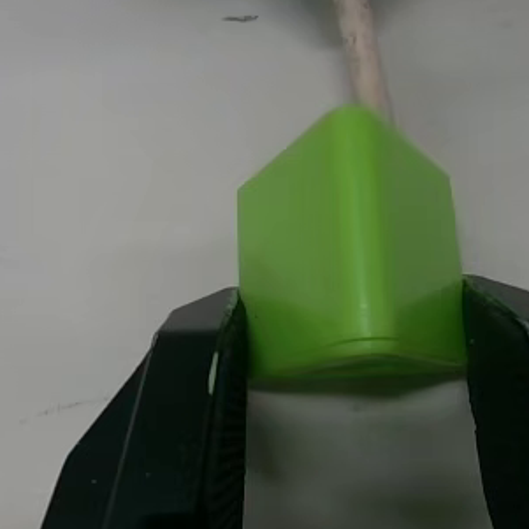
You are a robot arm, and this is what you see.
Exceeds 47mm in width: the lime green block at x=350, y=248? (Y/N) N.
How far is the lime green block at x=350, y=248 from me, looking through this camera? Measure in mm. 82
